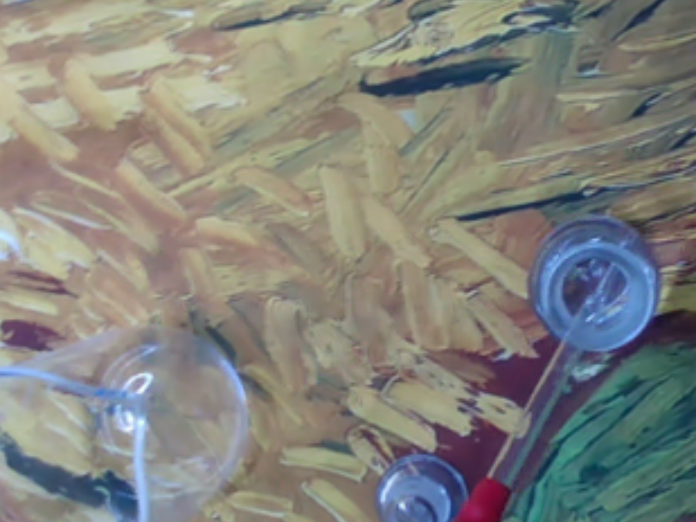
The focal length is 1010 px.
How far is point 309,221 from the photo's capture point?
1.355 feet

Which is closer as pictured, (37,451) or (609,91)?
(609,91)

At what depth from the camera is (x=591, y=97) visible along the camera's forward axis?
38.2 centimetres

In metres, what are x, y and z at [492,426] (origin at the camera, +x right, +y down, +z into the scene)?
(0.058, 0.066, 0.403)

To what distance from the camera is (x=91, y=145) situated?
431 mm

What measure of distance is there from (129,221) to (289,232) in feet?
0.221

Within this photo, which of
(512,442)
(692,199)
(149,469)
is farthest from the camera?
(149,469)

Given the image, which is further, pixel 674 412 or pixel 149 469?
pixel 149 469

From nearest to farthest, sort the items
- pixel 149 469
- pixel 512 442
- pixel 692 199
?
pixel 692 199, pixel 512 442, pixel 149 469

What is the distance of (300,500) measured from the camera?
0.425 m

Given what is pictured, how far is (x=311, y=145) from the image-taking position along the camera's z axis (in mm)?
410

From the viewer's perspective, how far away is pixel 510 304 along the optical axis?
397mm

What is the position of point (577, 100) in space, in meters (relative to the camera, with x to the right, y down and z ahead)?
(0.088, -0.062, 0.383)

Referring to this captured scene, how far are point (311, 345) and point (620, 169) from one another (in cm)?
14.2

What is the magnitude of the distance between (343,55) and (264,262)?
0.292 ft

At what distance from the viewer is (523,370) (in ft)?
1.305

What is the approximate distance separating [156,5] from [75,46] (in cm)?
3.8

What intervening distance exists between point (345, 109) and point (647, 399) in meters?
0.165

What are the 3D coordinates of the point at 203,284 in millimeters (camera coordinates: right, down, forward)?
(-59, 10, 426)

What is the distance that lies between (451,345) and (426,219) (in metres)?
0.051

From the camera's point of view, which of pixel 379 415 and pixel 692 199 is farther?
pixel 379 415

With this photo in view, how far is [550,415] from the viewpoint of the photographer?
397mm

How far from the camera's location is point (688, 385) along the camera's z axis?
383mm
